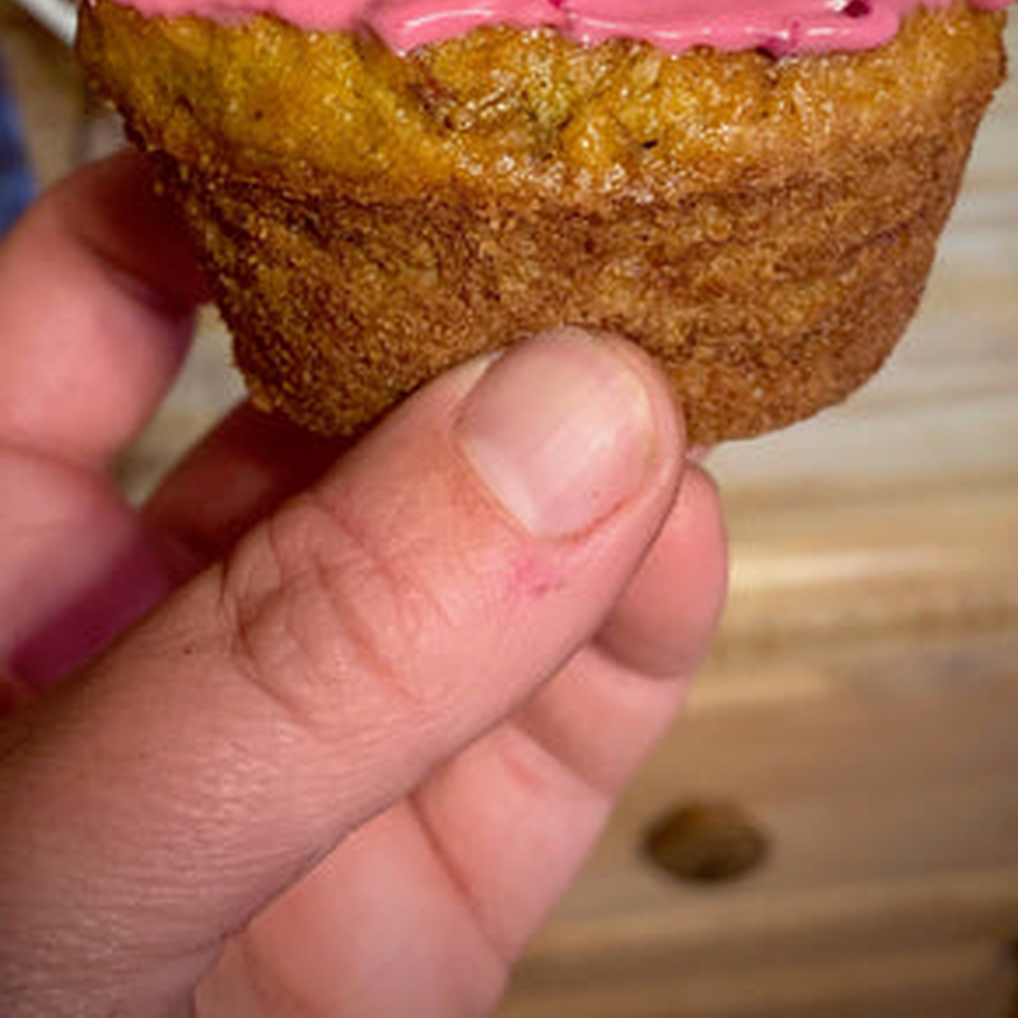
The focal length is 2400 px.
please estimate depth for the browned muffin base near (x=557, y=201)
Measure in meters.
0.188 meters.
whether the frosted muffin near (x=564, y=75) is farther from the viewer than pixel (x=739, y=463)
No
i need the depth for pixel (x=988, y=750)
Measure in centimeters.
Its depth is about 27.3 centimeters.
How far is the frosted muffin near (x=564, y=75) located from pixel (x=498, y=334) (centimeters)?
Roughly 2.6 centimeters in a straight line.
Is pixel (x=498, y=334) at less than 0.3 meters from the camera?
Yes
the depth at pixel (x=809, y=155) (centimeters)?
Pixel (x=809, y=155) sits about 18.8 centimeters away.
